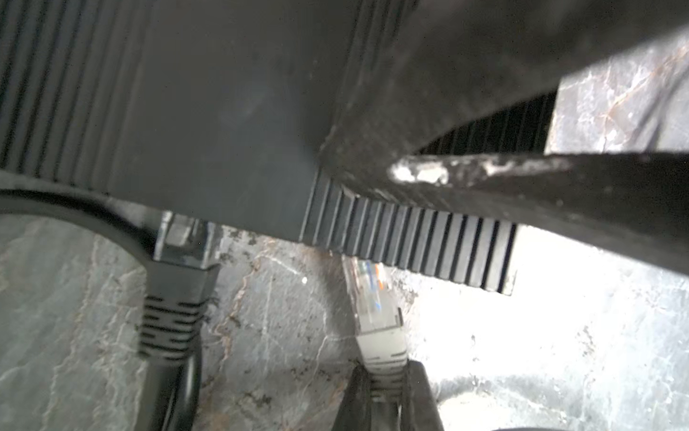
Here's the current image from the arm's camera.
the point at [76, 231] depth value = 0.10 metres
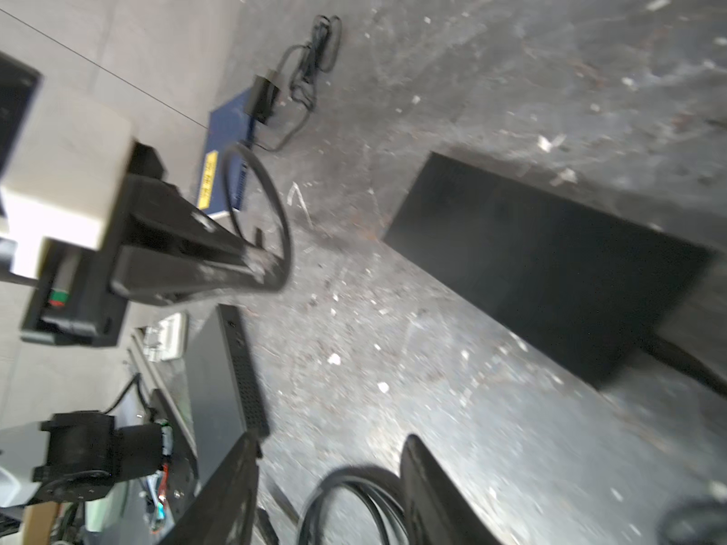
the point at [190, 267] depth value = 0.14 metres
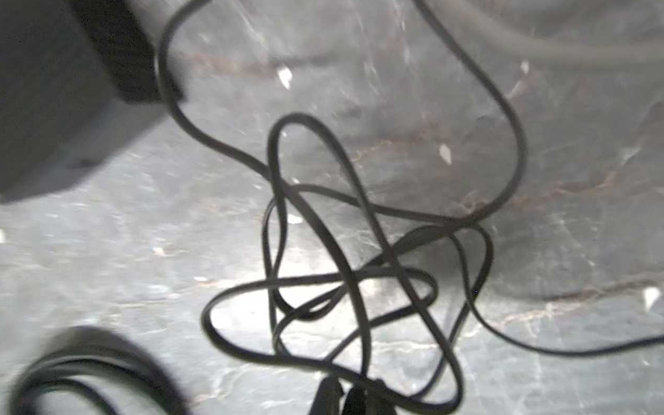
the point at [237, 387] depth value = 0.16 metres
